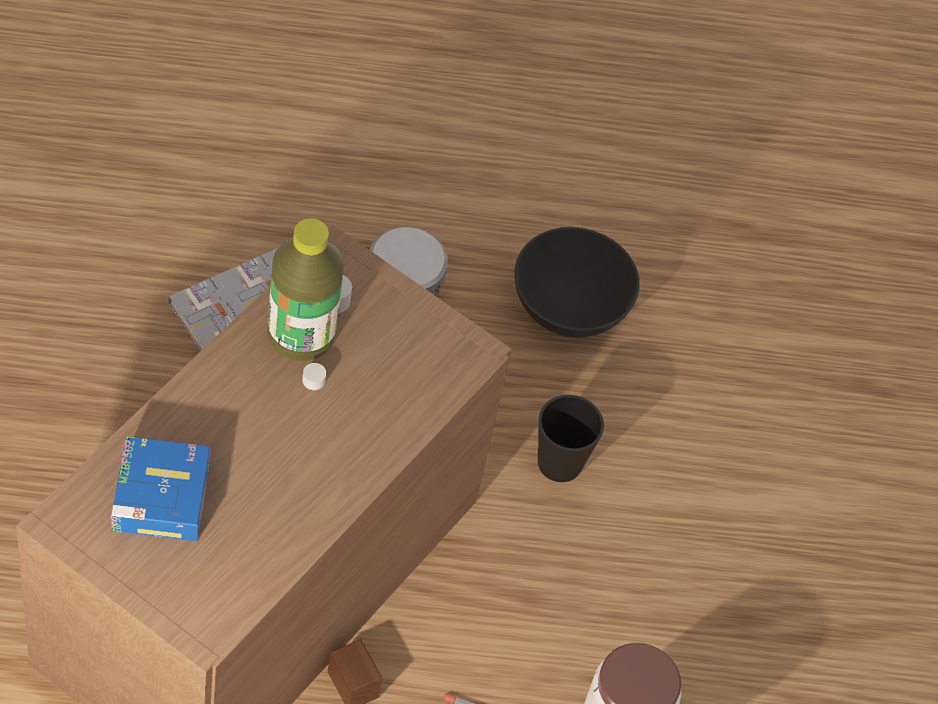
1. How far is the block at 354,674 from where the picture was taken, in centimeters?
224 cm or so.
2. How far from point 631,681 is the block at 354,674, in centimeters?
27 cm
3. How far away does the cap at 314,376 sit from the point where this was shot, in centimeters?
Depth: 214 cm.
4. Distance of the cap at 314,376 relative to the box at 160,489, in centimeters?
About 19 cm apart.
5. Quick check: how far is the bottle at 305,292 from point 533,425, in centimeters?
approx 47 cm
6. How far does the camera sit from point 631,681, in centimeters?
I'd estimate 218 cm.
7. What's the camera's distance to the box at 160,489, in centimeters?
Its depth is about 204 cm.
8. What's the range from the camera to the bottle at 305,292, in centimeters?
207 cm, roughly.
